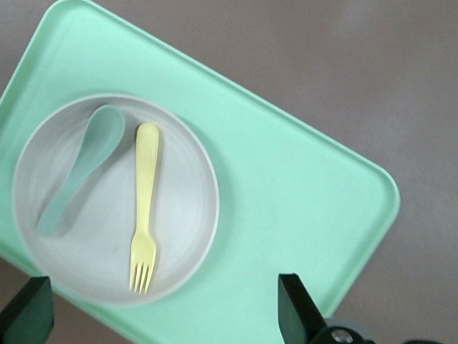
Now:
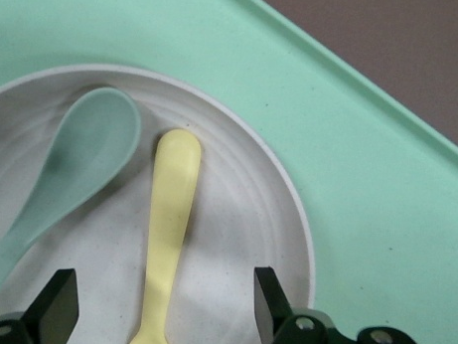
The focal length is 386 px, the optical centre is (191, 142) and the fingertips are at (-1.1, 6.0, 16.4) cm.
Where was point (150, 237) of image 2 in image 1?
[137, 180]
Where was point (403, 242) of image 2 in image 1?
[279, 174]
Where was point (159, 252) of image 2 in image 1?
[142, 187]
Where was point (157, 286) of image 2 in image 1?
[143, 207]
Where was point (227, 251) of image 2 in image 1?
[178, 185]
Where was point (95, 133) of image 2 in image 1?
[104, 129]
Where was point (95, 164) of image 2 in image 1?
[105, 145]
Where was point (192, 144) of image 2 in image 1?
[154, 130]
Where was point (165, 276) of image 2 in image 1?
[146, 201]
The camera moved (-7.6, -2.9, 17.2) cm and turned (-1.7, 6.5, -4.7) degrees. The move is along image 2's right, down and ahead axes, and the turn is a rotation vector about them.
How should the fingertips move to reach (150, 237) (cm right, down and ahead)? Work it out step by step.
In image 1: (137, 180)
Lens distortion: small
With the camera's turn undone = (137, 180) rotated by (1.7, -6.5, 4.7) degrees = (89, 163)
Disparity in y = 163 − 237 = -74 px
Pixels from centre = 163 − 142 = 21 px
Depth = (focal length × move down − pixels from centre × move ahead) ÷ disparity = (386 × (-2.9) − 21 × 17.2) ÷ (-74) = (-1119.4 − 361.2) ÷ (-74) = -1480.6 ÷ (-74) = 20.0 cm
Right of the camera = (x − centre x) × depth ÷ focal length = (150 − 191) × 20.0 ÷ 386 = -2.1 cm
Down from the camera = (y − centre y) × depth ÷ focal length = (237 − 142) × 20.0 ÷ 386 = 4.9 cm
Offset = (right, down, depth) − fingertips = (-2.1, 4.9, 20.0) − (-1.1, 6.0, 16.4) = (-1.0, -1.1, 3.6) cm
Would closing now pinch that exact spot? no
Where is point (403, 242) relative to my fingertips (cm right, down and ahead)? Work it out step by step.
In image 1: (279, 174)
Lens distortion: small
With the camera's turn undone = (279, 174) rotated by (1.7, -6.5, 4.7) degrees = (231, 167)
Disparity in x = 231 − 403 = -172 px
Pixels from centre = 231 − 191 = 40 px
Depth = (focal length × move right − pixels from centre × move ahead) ÷ disparity = (386 × (-7.6) − 40 × 17.2) ÷ (-172) = (-2933.6 − 688) ÷ (-172) = -3621.6 ÷ (-172) = 21.1 cm
Right of the camera ≈ 11.8 cm
Down from the camera ≈ 5.5 cm
Offset = (right, down, depth) − fingertips = (11.8, 5.5, 21.1) − (-1.1, 6.0, 16.4) = (12.9, -0.5, 4.7) cm
Would closing now pinch that exact spot? no
